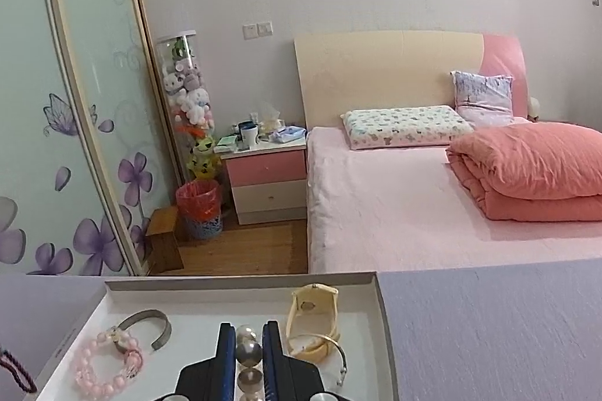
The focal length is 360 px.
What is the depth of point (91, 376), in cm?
32.7
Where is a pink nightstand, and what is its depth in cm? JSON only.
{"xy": [267, 174], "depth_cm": 196.1}
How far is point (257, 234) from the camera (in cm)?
202.5
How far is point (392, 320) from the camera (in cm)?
33.9
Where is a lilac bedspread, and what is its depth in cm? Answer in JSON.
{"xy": [545, 355], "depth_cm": 24.2}
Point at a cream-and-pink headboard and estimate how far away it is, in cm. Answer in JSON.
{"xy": [361, 68], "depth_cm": 182.1}
